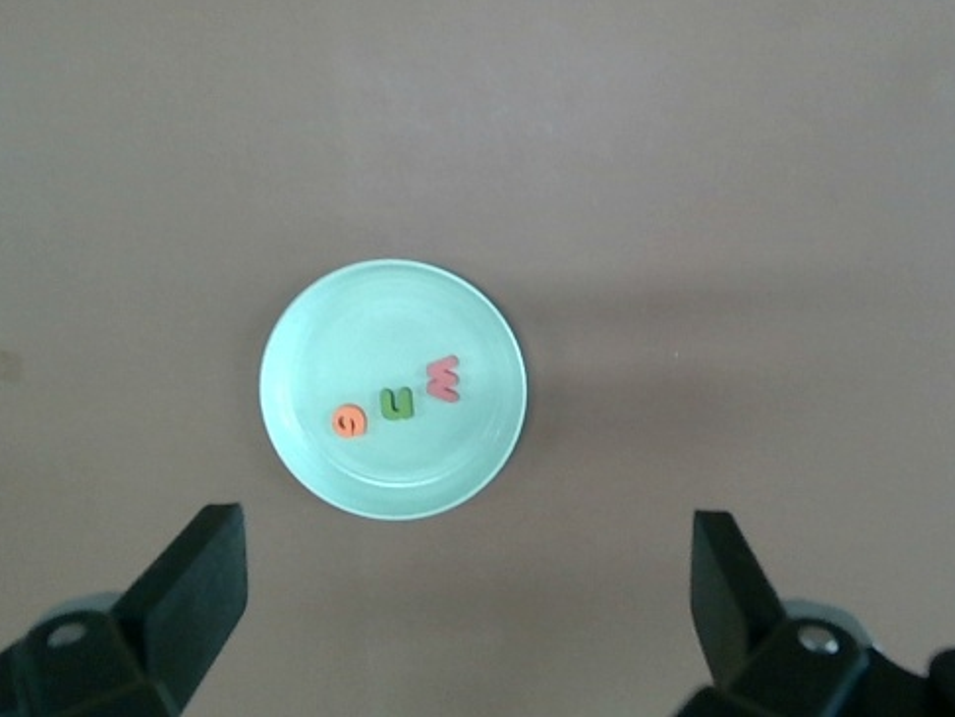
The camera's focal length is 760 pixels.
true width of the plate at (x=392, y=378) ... 198 mm
